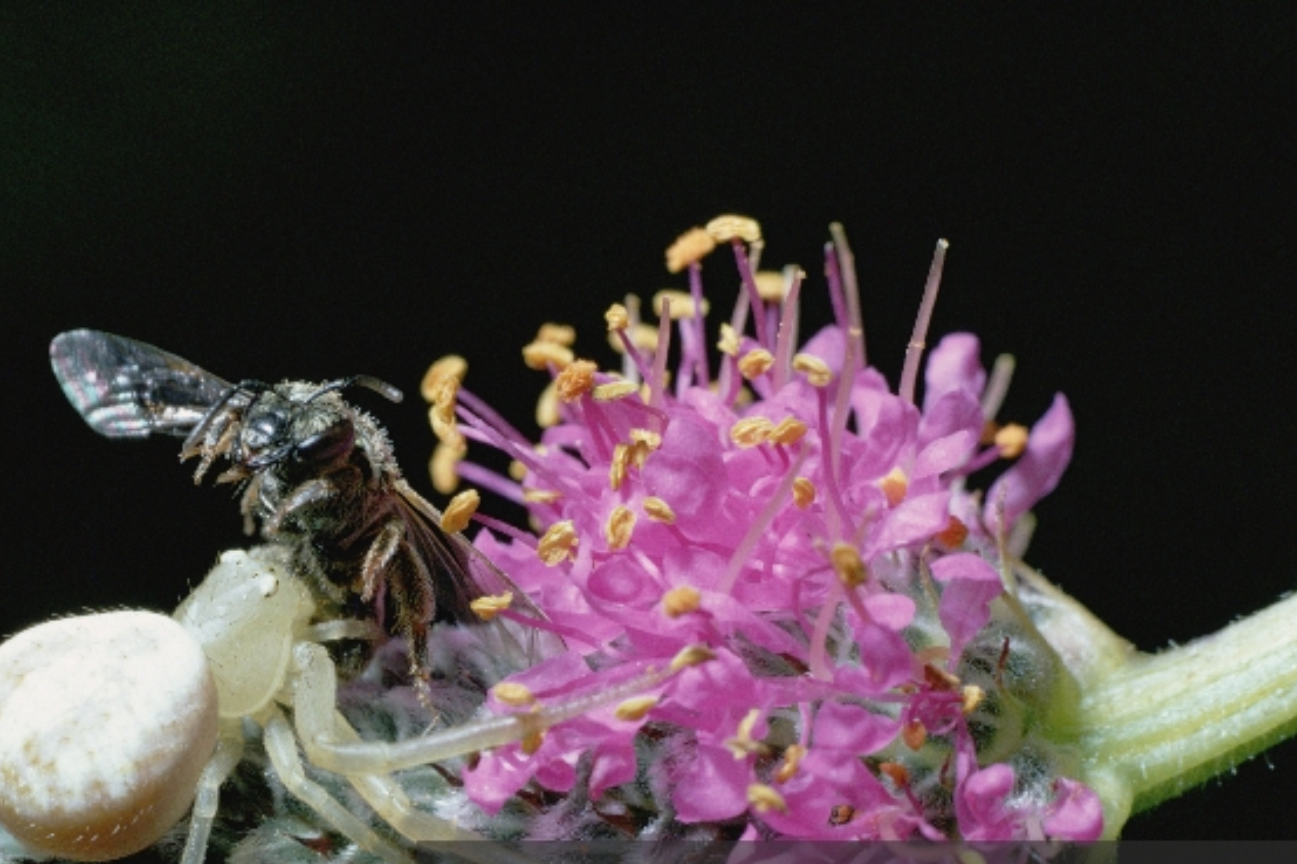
1. If I'm looking through this camera, how far away is the pink flower head at column 776, row 574? [millimetres]
About 56 mm
